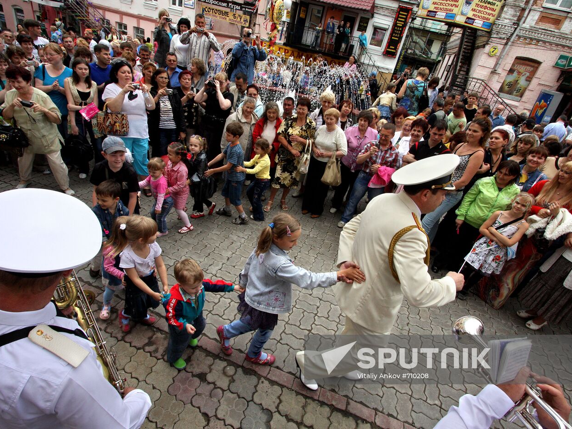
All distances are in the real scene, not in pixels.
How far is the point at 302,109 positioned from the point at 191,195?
8.50 ft

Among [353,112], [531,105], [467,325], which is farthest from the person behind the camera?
[531,105]

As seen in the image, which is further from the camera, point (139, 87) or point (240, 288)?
point (139, 87)

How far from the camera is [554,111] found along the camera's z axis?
1644 cm

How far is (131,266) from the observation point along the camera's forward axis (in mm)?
2727

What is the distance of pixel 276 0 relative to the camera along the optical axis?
44.8 feet

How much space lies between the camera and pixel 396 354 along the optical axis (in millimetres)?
3543

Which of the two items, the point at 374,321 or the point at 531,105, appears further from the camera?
the point at 531,105

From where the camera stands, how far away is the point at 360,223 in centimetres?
248

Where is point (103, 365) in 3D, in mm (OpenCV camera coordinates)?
(-1227, 1010, 1938)

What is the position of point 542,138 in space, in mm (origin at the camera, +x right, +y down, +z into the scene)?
(7627, -2249, 8847)

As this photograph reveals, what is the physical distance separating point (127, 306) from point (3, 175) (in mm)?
4508

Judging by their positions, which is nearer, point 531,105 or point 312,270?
point 312,270

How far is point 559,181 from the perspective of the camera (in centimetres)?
407

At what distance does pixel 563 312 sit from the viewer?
14.1 feet

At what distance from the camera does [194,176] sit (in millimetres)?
4795

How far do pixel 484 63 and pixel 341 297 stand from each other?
2128cm

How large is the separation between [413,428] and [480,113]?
7.17 m

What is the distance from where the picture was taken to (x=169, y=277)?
3.98 metres

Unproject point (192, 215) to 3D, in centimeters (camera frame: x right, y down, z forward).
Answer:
(-173, 2, 536)

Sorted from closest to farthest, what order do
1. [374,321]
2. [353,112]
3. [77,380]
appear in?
[77,380], [374,321], [353,112]

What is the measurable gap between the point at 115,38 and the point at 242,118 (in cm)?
1238

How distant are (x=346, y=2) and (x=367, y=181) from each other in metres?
20.0
